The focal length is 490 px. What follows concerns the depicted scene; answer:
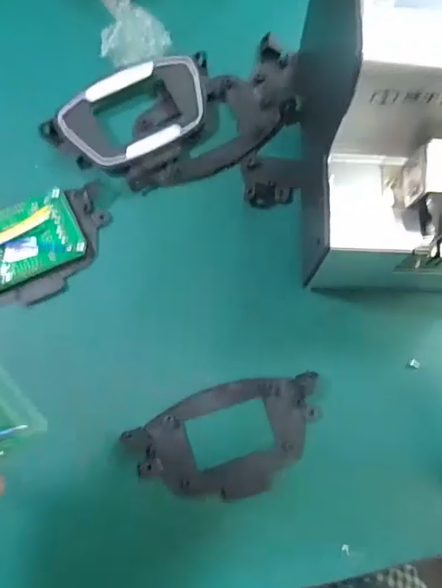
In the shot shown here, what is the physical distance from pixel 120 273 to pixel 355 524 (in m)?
0.228

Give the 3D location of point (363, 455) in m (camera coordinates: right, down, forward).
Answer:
(0.098, 0.111, 0.312)

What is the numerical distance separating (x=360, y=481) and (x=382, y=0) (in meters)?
0.269

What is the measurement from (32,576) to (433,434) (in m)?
0.261

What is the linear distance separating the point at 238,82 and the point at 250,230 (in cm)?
11.1

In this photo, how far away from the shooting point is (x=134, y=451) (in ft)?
0.974

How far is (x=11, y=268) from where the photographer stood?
1.069 ft

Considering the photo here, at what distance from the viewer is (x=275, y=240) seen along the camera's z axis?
33.6cm

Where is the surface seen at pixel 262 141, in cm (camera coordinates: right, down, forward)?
(3.2, -10.6, 35.9)

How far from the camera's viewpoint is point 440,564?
0.686 meters

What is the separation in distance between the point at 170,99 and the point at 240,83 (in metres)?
0.052

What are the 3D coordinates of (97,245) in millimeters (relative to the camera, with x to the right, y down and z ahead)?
(-80, -29, 335)

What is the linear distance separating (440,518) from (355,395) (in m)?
0.093

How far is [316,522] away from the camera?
0.990 feet

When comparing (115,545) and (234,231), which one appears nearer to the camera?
(115,545)

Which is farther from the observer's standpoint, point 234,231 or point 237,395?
point 234,231

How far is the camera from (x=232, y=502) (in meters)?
0.297

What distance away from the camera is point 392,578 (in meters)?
0.435

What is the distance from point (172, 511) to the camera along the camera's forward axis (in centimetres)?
29.2

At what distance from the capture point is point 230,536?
0.291 m
